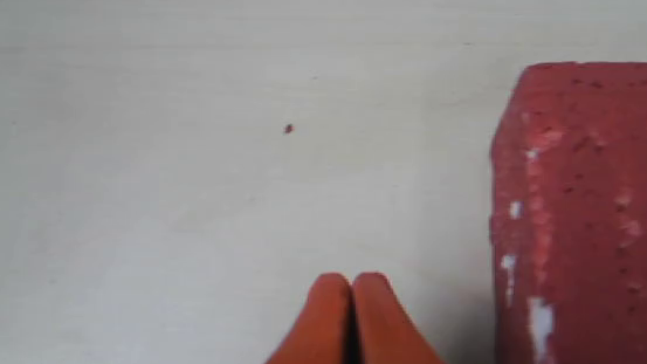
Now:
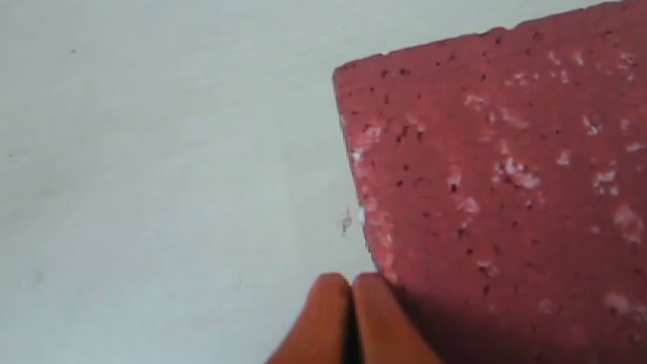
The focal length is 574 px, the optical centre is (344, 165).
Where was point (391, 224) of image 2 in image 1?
moved
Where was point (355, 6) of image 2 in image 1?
out of view
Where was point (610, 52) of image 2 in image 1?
out of view
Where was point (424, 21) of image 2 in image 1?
out of view
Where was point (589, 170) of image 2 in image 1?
out of view
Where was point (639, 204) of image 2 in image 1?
out of view
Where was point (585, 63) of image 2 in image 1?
out of view
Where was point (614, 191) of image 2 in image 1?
out of view
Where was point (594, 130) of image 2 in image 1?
out of view
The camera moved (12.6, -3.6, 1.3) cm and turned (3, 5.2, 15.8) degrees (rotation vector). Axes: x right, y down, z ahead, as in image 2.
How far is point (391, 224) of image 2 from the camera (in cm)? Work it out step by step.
In image 1: it moved, so can't triangulate
Depth ≈ 12.3 cm
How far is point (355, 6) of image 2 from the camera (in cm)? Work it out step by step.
In image 1: out of view, so can't triangulate
Depth ≈ 20.7 cm
